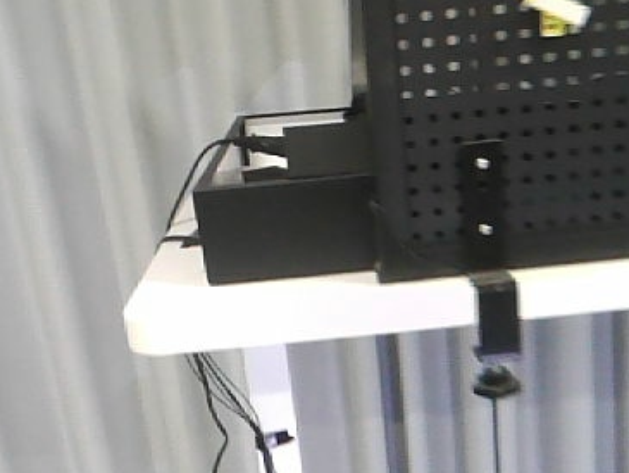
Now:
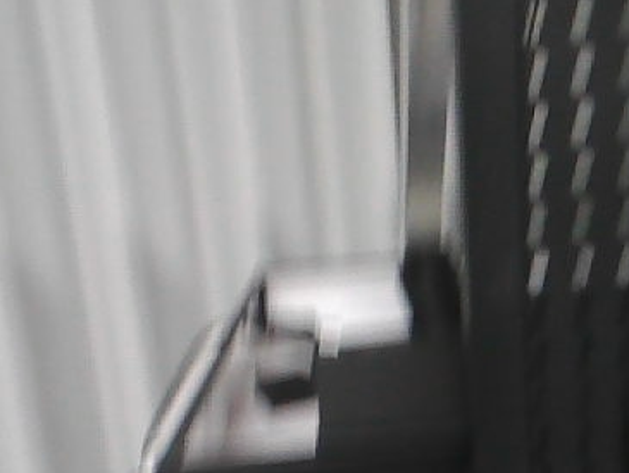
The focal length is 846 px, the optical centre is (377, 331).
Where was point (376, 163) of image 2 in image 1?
[328, 32]
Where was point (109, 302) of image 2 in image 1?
[114, 156]
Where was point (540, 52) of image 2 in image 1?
out of view
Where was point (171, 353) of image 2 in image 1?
[167, 197]
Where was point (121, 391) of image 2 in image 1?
[128, 230]
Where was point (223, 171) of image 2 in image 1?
[202, 42]
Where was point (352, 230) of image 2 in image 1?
[311, 90]
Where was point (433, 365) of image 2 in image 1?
[355, 139]
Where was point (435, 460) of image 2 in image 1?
[356, 192]
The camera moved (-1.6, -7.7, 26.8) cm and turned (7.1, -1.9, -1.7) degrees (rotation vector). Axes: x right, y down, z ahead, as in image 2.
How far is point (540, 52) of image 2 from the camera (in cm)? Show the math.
Match in image 1: out of view, so can't triangulate
Estimated depth ≈ 28.3 cm
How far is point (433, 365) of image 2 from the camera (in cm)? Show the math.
Match in image 1: (355, 139)
Lens distortion: small
With the camera's turn undone = (355, 139) rotated by (-7.1, 1.9, 1.7) degrees = (387, 247)
Shift in y = 247 − 365 = -118 px
Pixels from centre = 247 − 331 = -84 px
Depth = (focal length × move down − pixels from centre × move ahead) ÷ shift = (846 × (-7.7) − (-84) × 26.8) ÷ (-118) = (-6514.2 − (-2251.2)) ÷ (-118) = -4263 ÷ (-118) = 36.1 cm
